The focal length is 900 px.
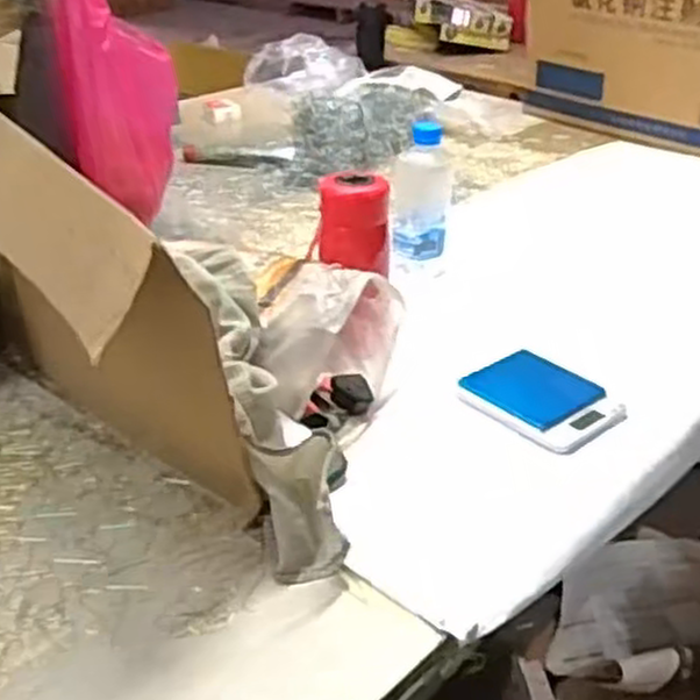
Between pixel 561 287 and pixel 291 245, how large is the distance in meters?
0.344

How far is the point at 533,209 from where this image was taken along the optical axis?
4.289 ft

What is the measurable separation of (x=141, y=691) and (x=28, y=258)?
0.307m

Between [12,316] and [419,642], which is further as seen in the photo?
[12,316]

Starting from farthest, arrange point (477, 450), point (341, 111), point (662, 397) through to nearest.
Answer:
point (341, 111)
point (662, 397)
point (477, 450)

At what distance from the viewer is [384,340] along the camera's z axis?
0.822 metres

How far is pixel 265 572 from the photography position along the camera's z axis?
2.060 ft

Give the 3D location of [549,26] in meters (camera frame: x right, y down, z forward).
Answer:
(0.370, -0.600, 1.647)

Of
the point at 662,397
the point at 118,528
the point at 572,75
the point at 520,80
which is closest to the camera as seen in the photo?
the point at 118,528

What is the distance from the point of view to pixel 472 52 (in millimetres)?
2049

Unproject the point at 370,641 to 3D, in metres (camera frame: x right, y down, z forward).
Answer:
(0.013, 0.186, 0.577)

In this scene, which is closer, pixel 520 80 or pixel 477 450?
pixel 477 450

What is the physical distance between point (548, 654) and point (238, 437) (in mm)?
502

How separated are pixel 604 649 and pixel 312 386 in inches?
18.12

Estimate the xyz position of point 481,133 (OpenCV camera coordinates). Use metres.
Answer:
(0.237, -0.390, 1.601)

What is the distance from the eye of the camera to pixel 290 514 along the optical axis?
617mm

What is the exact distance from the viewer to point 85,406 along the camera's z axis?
0.779 m

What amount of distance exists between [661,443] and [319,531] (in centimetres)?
32.2

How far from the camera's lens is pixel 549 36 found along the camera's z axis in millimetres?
1655

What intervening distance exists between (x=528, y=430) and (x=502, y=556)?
0.142 meters

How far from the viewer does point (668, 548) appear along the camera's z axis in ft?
3.325

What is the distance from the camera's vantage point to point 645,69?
4.923 ft

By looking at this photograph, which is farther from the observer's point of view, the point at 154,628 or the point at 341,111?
the point at 341,111
